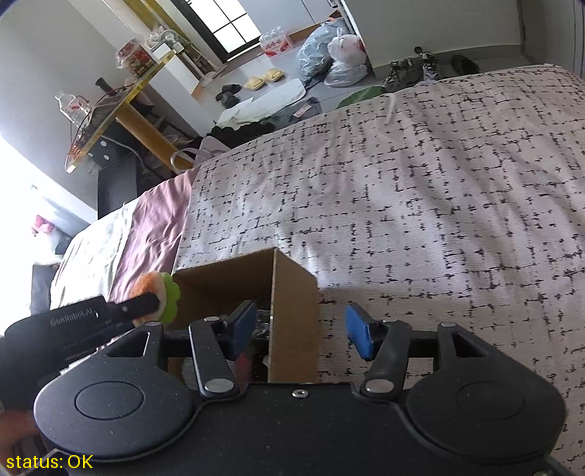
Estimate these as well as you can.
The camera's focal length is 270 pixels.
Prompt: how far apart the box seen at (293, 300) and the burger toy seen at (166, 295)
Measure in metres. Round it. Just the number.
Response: 0.11

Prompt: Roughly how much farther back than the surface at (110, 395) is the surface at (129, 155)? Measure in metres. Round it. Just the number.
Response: 1.03

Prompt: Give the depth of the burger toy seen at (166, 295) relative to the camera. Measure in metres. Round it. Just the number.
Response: 0.22

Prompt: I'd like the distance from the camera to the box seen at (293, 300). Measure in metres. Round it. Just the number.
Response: 0.24

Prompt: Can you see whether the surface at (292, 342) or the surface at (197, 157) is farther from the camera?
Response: surface at (197, 157)

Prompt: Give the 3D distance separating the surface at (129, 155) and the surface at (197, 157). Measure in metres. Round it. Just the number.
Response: 0.43

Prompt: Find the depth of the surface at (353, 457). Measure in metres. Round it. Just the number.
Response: 0.04

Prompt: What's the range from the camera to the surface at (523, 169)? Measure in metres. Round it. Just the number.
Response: 0.25

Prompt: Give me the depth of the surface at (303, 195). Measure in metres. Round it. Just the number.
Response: 0.39

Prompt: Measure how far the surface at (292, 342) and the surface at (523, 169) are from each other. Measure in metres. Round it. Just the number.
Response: 0.34

